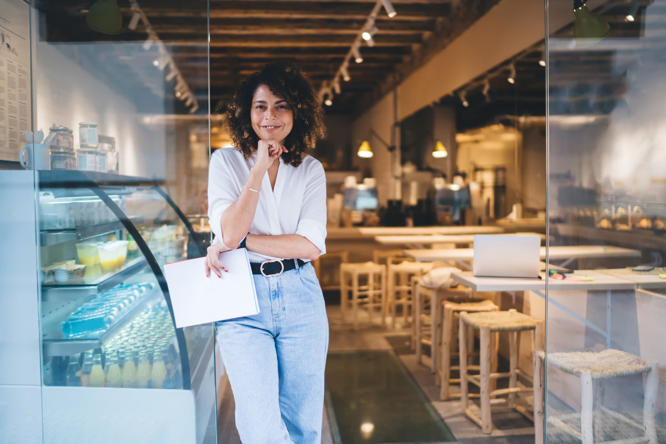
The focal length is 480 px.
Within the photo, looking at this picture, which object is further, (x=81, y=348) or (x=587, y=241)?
(x=587, y=241)

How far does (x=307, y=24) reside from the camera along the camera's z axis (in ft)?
18.3

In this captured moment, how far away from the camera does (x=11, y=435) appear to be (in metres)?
1.89

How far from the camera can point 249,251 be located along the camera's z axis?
1525 mm

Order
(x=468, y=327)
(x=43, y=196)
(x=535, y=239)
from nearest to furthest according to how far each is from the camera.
(x=43, y=196), (x=535, y=239), (x=468, y=327)

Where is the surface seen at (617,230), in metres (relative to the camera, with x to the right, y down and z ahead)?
(1.33, 0.04, 2.25)

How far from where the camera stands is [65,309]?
6.22 feet

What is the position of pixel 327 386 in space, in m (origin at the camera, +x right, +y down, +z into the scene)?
(-0.04, 1.21, 3.54)

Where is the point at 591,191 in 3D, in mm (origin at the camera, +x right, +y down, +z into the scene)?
(1232, -144, 2287)

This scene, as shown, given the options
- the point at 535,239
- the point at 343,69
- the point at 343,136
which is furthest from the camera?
the point at 343,136

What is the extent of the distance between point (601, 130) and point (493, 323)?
1.25 metres

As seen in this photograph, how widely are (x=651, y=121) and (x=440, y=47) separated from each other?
13.3ft

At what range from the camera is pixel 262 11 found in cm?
507

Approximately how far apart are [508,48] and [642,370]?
308cm

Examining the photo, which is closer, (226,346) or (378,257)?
(226,346)

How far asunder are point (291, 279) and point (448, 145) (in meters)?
5.93

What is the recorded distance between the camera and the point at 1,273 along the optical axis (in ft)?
6.08

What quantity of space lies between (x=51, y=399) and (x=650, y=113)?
2868 millimetres

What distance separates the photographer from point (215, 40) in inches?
238

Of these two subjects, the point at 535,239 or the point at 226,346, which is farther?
the point at 535,239

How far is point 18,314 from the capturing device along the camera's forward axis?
1.87 metres

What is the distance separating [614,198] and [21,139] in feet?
8.44

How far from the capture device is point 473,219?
6723mm
